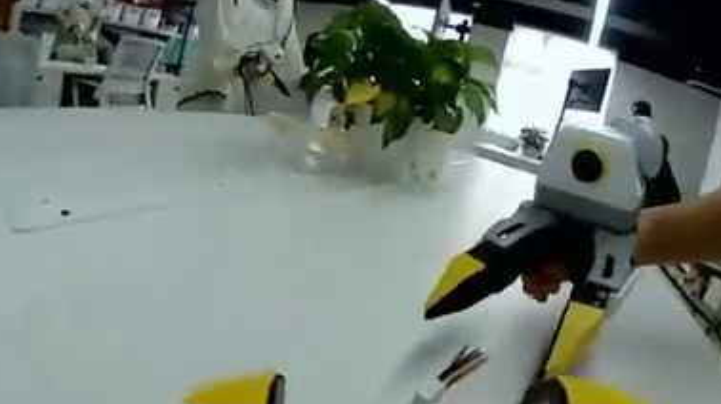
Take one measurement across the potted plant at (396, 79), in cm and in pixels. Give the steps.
True size ≈ 21.8 cm
Edges: (353, 127), (434, 38)
Size in pixels = √((434 − 353)² + (127 − 38)²) = 120 px
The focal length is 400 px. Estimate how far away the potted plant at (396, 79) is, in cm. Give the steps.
Distance from the camera = focal length × true size / size in pixels = 400 × 21.8 / 120 = 72.7 cm
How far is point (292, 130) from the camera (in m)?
0.681
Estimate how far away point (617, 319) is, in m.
0.367
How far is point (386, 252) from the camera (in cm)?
39.4
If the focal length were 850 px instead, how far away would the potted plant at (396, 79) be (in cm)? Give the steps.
Distance from the camera = focal length × true size / size in pixels = 850 × 21.8 / 120 = 154.4 cm
